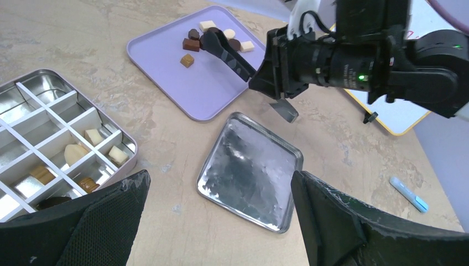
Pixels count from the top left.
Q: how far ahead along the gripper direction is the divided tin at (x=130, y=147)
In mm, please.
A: 147 mm.
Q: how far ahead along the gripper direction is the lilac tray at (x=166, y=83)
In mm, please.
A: 305 mm.
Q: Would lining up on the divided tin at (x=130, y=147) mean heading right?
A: no
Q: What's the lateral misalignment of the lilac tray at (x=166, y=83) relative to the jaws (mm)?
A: 132 mm to the left or so.
